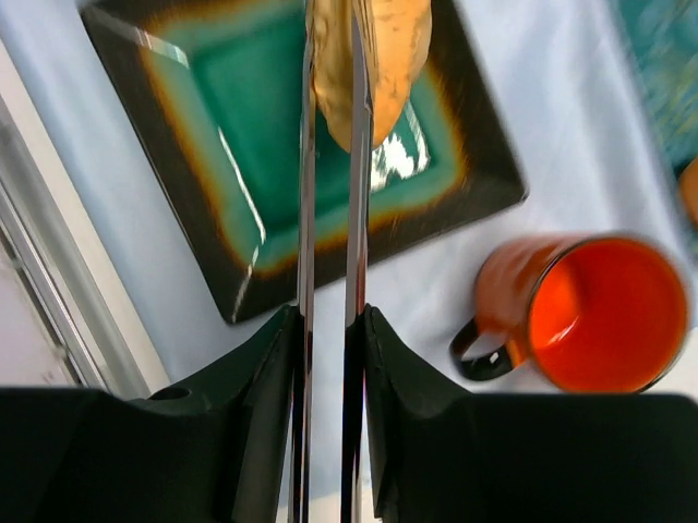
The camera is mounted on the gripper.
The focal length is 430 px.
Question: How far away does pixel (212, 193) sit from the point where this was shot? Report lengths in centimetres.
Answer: Approx. 26.3 centimetres

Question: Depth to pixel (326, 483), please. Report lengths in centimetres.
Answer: Approx. 29.0 centimetres

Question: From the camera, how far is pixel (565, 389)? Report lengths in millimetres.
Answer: Approx. 215 millimetres

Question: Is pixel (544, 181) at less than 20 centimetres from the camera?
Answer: No

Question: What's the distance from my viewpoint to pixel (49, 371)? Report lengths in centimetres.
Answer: Approx. 27.7 centimetres

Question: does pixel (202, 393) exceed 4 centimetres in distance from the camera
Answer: Yes

